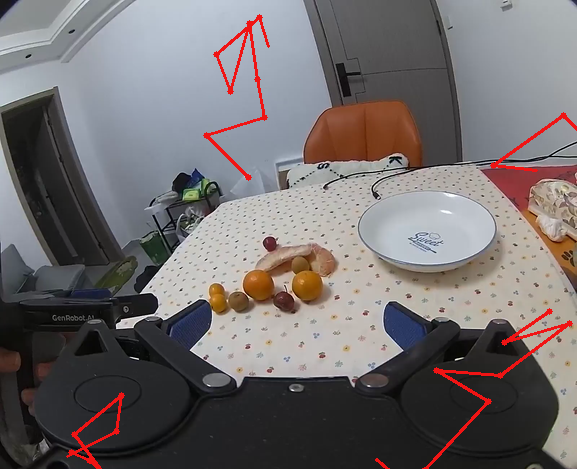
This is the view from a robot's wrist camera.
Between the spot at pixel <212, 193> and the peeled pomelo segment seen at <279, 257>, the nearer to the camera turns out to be the peeled pomelo segment seen at <279, 257>.
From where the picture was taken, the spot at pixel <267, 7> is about 129 centimeters away.
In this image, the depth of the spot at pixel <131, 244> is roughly 252 centimeters.
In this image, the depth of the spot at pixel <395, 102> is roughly 86 centimeters.
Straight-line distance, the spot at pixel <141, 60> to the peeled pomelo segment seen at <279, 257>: 223 centimeters.
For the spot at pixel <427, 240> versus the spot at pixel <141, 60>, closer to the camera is the spot at pixel <427, 240>.
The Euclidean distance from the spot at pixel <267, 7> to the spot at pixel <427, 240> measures 184 centimeters.
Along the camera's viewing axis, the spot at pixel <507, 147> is 95 centimeters out.
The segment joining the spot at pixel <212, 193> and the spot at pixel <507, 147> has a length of 194 centimeters.
